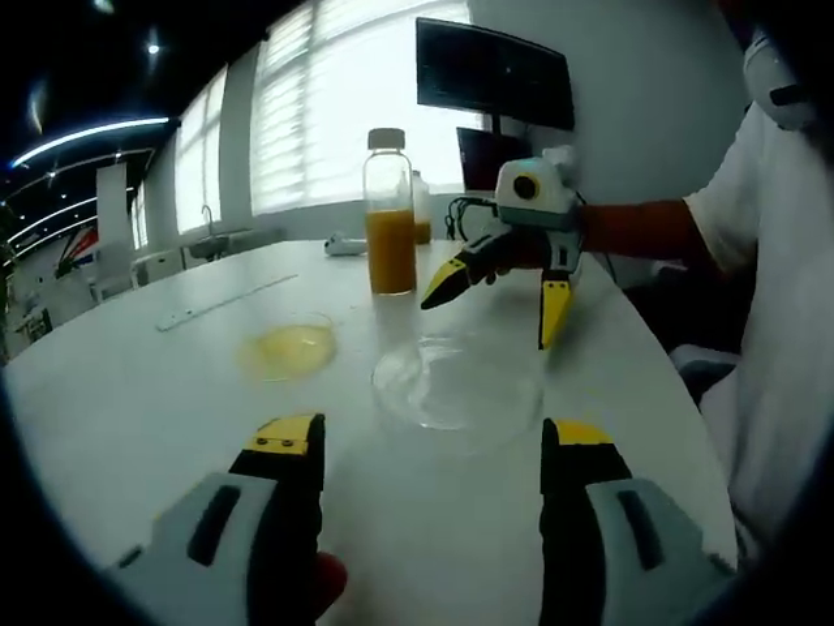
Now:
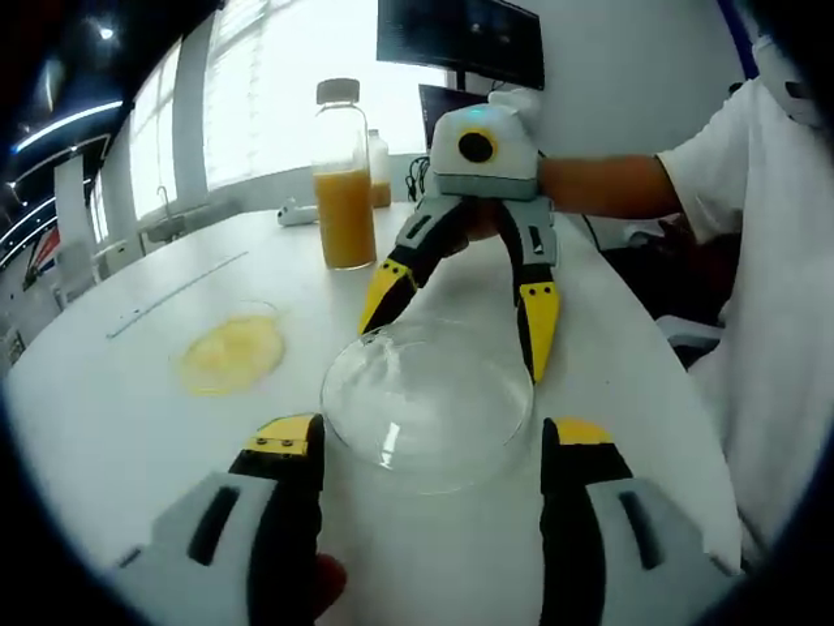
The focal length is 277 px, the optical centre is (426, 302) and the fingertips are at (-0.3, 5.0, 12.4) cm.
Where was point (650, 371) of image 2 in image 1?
[650, 379]
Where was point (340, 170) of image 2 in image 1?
[388, 209]
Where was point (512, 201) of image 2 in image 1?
[552, 230]
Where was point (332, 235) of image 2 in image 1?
[379, 264]
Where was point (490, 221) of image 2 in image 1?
[530, 249]
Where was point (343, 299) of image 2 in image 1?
[387, 318]
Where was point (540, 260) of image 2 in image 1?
[562, 268]
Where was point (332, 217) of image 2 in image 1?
[380, 248]
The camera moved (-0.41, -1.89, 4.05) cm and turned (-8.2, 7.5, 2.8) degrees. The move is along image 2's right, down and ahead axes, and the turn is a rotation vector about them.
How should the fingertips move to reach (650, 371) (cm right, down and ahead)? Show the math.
Match in image 1: (650, 379)
Lens distortion: large, but it has little effect on this depth
Corrected for the turn = (650, 379) rotated by (8.2, -7.5, -2.8) degrees = (593, 324)
Disparity in x = 593 - 650 = -57 px
Pixels from centre = 593 - 426 = 167 px
Depth = (focal length · move right - pixels from centre · move ahead) / disparity = (277 · (-0.41) - 167 · 4.05) / (-57) = (-113.57 - 676.35) / (-57) = -789.92 / (-57) = 13.9 cm
Right of the camera ≈ 15.4 cm
Down from the camera ≈ 4.7 cm
Offset = (right, down, depth) - fingertips = (15.4, 4.7, 13.9) - (-0.3, 5.0, 12.4) = (15.7, -0.3, 1.5) cm
Would the fingertips close on that exact spot? no
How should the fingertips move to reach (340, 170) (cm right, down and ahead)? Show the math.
Match in image 1: (388, 209)
Lens distortion: too large to triangulate
Depth by eye ≈ 26.1 cm
Right of the camera ≈ -9.1 cm
Down from the camera ≈ -14.1 cm
Offset = (right, down, depth) - fingertips = (-9.1, -14.1, 26.1) - (-0.3, 5.0, 12.4) = (-8.8, -19.1, 13.7) cm
Would the fingertips close on that exact spot? no
